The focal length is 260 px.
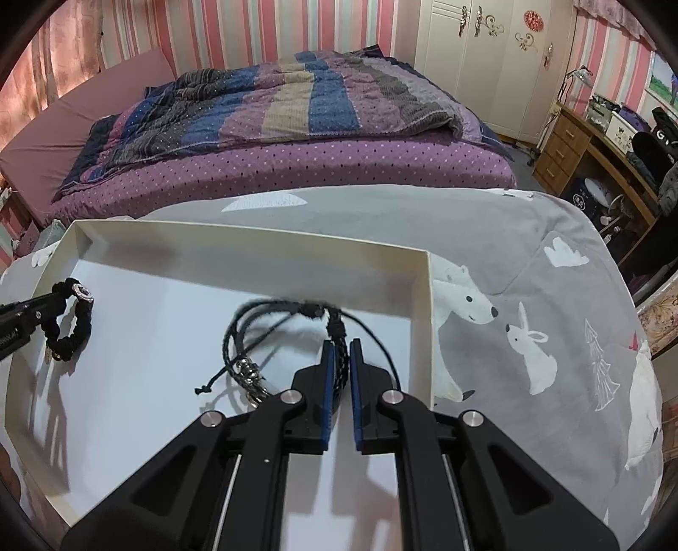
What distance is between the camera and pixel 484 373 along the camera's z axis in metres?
0.131

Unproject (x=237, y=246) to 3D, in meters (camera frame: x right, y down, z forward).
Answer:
(-0.063, -0.020, 0.151)

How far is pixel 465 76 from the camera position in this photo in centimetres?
146.7

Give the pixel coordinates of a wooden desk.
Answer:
(568, 144)

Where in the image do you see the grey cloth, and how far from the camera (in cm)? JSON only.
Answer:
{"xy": [530, 276], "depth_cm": 16.9}

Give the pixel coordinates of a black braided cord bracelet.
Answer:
(248, 368)

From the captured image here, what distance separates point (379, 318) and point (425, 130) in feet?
2.736

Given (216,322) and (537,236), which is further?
(537,236)

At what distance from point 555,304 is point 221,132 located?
98.2 centimetres

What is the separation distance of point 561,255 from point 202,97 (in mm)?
1593

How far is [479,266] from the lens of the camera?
17.3 centimetres

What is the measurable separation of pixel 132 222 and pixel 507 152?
3.653 ft

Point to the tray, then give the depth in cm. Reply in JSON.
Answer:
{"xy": [254, 237], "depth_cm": 14.6}

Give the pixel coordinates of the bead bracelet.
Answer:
(81, 326)

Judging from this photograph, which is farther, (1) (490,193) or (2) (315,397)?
(1) (490,193)

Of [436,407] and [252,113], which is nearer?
[436,407]

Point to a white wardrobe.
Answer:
(487, 64)

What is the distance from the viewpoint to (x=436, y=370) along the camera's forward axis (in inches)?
5.29

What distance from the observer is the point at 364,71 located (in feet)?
3.941

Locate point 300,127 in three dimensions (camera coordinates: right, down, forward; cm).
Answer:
(-12.7, -48.8, 73.9)

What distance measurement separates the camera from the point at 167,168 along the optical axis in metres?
0.725

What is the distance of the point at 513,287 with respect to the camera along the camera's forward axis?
0.536ft

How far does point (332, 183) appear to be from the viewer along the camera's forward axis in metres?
0.779
